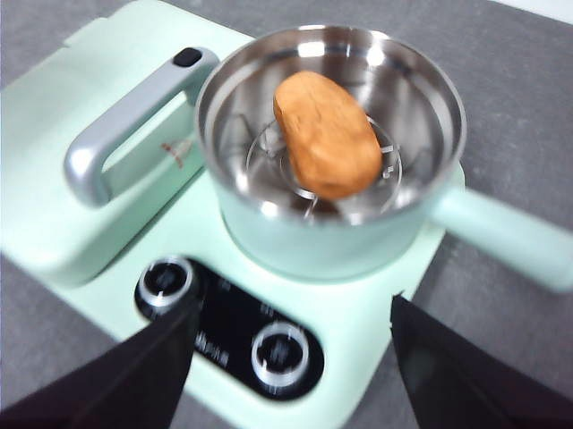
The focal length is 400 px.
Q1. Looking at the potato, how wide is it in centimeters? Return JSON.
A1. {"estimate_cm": 5.1}

